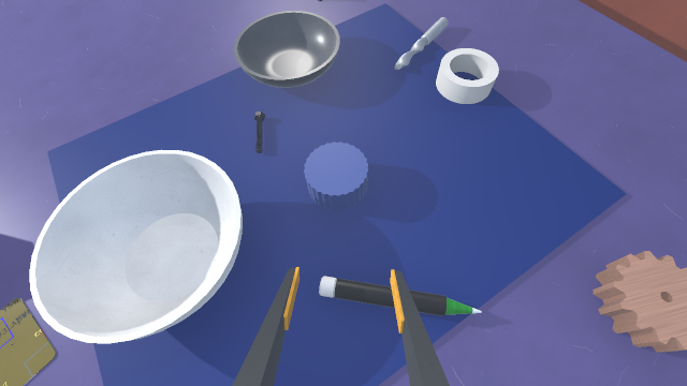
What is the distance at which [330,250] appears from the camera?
22.2 centimetres

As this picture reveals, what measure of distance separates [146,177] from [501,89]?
0.29 meters

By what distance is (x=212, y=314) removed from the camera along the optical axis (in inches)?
8.07

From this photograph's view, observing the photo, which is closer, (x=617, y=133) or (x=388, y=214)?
(x=388, y=214)

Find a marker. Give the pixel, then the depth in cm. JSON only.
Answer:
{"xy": [385, 297], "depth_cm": 19.5}

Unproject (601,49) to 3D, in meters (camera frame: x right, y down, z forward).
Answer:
(0.242, -0.134, 0.311)

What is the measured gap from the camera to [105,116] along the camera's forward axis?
294 mm

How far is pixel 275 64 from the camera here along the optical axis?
0.31m

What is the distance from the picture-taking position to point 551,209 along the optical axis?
0.756 ft

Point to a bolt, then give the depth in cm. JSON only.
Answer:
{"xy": [260, 120], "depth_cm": 27.3}

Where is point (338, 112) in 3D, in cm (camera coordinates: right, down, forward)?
(-0.4, -6.9, 28.2)

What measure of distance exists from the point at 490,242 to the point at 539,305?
0.04 metres

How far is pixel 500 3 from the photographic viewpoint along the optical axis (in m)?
0.35

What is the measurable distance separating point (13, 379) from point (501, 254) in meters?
0.30

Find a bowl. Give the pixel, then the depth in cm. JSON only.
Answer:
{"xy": [136, 247], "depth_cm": 22.4}

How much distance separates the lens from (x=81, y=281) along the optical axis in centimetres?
19.6

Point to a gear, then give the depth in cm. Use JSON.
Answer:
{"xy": [646, 300], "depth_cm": 18.3}

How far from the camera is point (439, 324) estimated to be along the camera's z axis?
7.76 inches

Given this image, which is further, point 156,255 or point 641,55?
point 641,55

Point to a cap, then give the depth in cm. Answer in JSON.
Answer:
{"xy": [336, 176], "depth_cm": 22.4}

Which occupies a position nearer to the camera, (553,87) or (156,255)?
(156,255)

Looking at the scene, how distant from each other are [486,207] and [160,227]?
0.749ft
